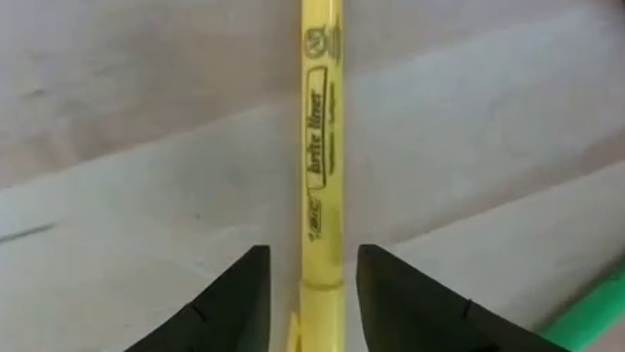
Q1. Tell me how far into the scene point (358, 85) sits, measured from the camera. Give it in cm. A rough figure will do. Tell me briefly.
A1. The camera sees point (358, 85) at a depth of 11 cm.

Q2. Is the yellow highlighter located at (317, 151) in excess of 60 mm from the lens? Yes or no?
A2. Yes.

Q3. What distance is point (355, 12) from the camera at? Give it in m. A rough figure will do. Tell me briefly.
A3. The distance between the lens and point (355, 12) is 0.11 m.

